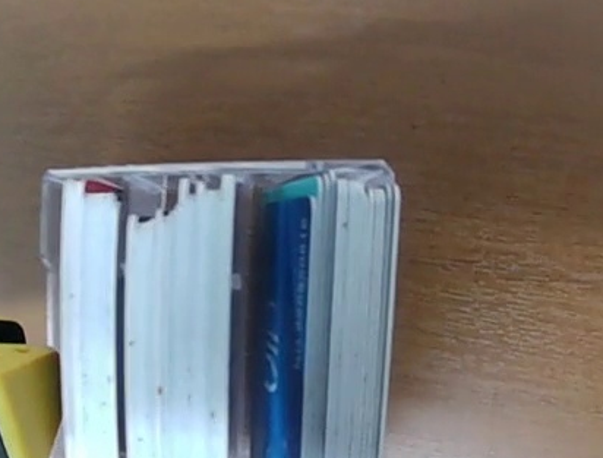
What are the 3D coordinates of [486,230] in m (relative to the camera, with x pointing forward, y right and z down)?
(0.171, 0.052, 0.000)

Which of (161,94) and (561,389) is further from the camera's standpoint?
(161,94)

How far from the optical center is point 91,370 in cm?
14.2

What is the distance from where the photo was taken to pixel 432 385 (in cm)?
17.6

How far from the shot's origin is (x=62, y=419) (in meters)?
0.147

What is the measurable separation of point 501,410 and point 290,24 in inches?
5.29

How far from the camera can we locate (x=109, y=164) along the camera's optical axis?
0.681 ft

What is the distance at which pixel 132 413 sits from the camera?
5.05 inches

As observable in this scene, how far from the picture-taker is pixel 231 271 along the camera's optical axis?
0.124 meters

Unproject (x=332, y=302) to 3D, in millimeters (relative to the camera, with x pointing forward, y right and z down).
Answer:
(106, 5, 13)

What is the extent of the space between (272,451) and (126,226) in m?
0.060

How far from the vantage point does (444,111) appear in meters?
0.175

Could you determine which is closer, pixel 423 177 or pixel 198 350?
pixel 198 350

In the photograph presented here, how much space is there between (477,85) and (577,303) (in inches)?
2.73

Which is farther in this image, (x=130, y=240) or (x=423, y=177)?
(x=423, y=177)

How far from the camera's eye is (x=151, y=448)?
128 mm

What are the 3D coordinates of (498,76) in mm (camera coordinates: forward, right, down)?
(170, 57, -45)

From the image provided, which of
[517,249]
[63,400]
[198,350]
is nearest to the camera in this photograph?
[198,350]

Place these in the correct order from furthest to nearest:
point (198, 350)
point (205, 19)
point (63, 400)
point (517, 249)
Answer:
point (205, 19), point (517, 249), point (63, 400), point (198, 350)

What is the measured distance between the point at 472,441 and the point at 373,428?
8.2cm

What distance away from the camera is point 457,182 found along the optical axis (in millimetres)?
174

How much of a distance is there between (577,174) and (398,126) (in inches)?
2.13

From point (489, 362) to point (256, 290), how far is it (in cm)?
8.3
